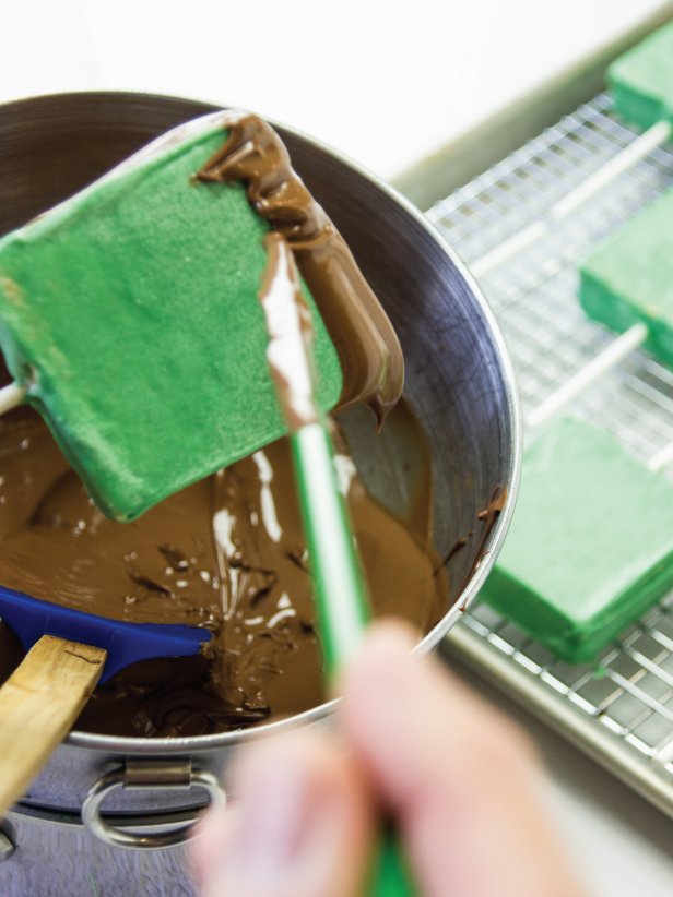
Q: How far apart are the metal ring on pot at [148, 782] and the white lollipop stick at [590, 373] in real space, point to point?
(A) 581mm
(B) 405mm
(C) 282mm
(D) 835mm
A: C
Q: Longest side of the metal ring on pot at [148, 782] — how long?
(A) 21mm
(B) 36mm
A: B
